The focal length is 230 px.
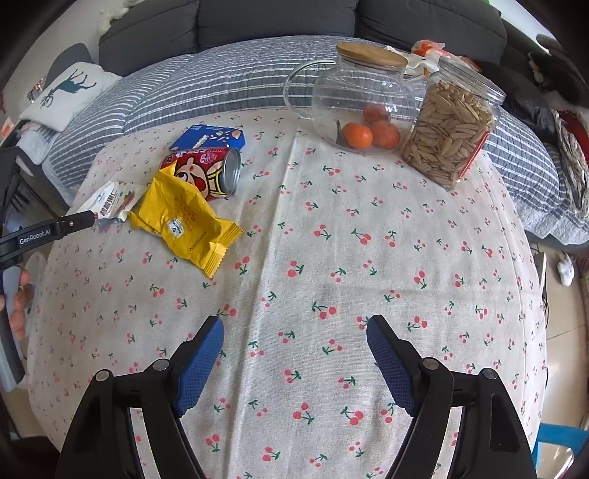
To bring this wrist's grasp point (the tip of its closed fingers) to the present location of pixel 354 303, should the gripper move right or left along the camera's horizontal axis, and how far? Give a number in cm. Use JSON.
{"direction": "right", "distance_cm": 4.5}

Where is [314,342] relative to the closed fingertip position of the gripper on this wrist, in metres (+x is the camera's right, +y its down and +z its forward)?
(0.012, 0.025, 0.030)

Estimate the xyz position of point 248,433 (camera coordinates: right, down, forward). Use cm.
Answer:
(-3.5, 12.7, 12.8)

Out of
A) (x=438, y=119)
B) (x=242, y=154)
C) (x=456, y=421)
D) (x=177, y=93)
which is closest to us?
(x=456, y=421)

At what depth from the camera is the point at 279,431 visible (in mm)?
129

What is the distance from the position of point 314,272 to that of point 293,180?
105mm

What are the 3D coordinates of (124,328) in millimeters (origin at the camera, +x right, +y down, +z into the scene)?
(-168, 67, 168)

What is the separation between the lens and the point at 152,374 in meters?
0.063

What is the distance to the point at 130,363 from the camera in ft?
0.503

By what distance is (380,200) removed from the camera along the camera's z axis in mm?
216

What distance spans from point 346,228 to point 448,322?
12.7 centimetres

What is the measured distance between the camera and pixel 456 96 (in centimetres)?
14.0

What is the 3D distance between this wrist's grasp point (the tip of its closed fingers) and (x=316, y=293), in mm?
51

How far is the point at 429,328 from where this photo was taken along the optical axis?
0.521 feet

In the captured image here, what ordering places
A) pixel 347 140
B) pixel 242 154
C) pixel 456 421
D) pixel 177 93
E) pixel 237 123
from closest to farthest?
pixel 456 421 < pixel 347 140 < pixel 242 154 < pixel 237 123 < pixel 177 93

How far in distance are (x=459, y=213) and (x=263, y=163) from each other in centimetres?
23.8

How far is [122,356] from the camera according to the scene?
0.156 meters

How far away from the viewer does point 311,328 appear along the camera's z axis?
16.4cm

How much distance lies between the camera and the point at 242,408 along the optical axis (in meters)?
0.137

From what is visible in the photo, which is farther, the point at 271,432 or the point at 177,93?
the point at 177,93

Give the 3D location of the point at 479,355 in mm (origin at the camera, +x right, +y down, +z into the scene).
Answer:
(167, 88, 143)

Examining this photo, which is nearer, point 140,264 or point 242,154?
point 140,264

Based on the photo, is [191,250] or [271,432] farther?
[191,250]

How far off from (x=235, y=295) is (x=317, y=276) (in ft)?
0.223

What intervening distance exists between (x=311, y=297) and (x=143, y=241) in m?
0.189

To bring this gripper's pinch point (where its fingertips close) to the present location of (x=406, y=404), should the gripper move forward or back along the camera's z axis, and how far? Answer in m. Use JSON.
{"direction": "back", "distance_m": 0.068}

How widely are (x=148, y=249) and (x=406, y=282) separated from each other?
254mm
